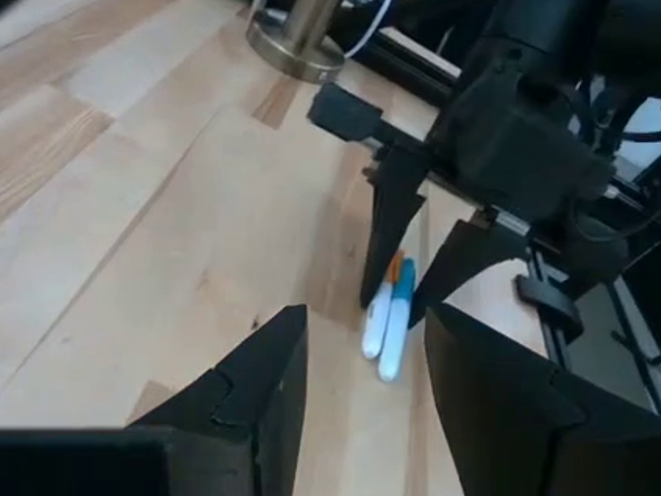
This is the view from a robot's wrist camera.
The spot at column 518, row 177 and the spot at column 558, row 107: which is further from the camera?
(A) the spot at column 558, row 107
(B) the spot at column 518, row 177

(A)

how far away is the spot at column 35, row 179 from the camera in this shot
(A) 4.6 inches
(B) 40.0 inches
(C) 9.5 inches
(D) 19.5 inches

(C)

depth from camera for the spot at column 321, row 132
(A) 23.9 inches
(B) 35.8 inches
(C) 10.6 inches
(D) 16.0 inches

(D)

